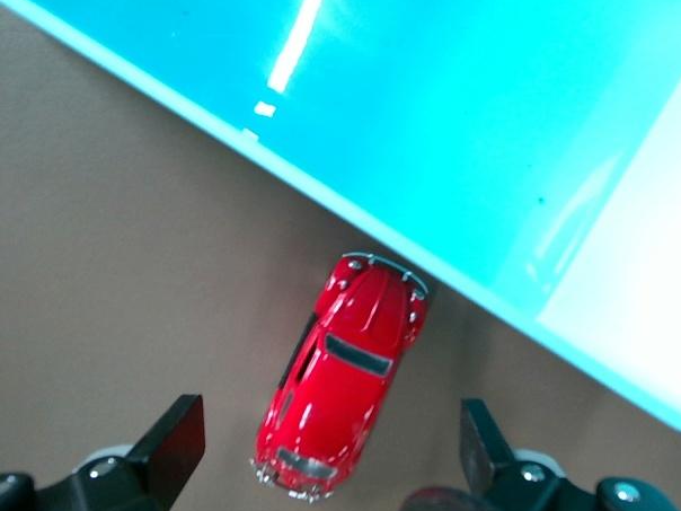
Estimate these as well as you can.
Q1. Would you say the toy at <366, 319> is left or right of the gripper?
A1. Right

